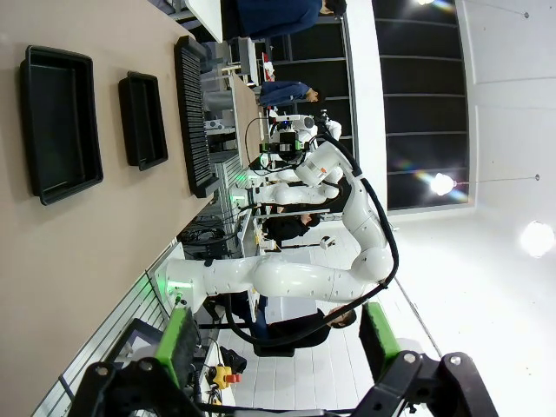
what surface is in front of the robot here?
A plain tan tabletop in a white-walled indoor workspace.

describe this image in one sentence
A sideways wrist-camera view of a robotics workspace, with black trays and a ribbed black rack on a tan table, white robot arms beyond it, several people in the background, and green-padded gripper fingers at the edge.

The spot @ <193, 114> is how far from the camera? In inches, please. Digits only.
35.0

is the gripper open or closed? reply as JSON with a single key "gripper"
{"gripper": "open"}

